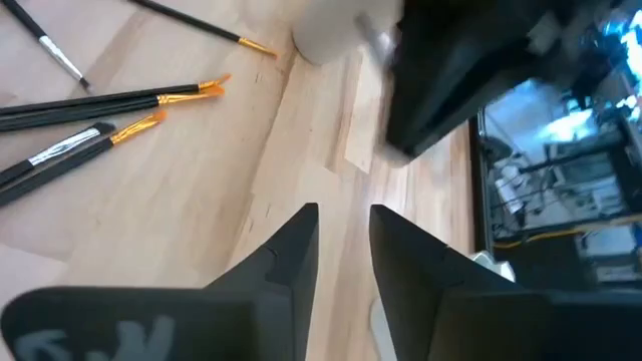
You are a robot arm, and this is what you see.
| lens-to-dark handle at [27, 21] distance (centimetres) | 19.9 |
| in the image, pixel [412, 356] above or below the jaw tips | below |
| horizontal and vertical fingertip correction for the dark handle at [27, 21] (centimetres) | left 18.9, up 7.8 |
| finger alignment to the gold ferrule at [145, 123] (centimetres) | left 13.2, up 1.4 |
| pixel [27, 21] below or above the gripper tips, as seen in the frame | above |
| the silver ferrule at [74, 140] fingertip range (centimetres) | 18.8 |
